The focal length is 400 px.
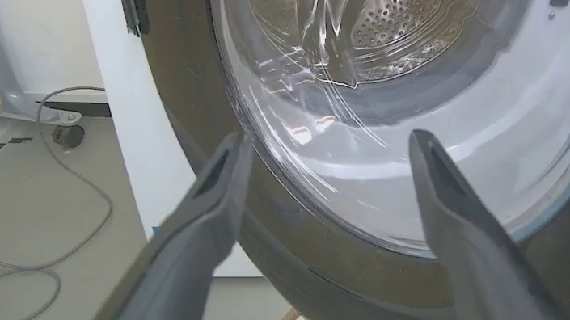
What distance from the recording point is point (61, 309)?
0.676 meters

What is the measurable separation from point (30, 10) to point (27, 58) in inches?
5.30

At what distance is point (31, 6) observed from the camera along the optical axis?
951 millimetres

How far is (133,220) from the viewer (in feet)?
2.685

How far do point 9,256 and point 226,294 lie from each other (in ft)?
1.331

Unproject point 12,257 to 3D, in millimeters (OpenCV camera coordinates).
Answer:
(-477, 169, 766)

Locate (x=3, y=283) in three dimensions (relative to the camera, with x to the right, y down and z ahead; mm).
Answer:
(-461, 201, 721)

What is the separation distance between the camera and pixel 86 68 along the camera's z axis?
1043mm

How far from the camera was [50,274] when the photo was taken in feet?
2.396

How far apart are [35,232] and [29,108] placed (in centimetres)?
39.5

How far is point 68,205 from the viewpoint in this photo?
0.864 metres

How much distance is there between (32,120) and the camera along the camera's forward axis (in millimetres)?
1058

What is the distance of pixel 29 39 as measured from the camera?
1005 millimetres

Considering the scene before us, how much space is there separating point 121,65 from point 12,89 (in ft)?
2.517

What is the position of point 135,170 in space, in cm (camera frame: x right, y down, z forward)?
(-19.2, 1.2, 54.3)

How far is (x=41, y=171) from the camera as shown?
964 millimetres
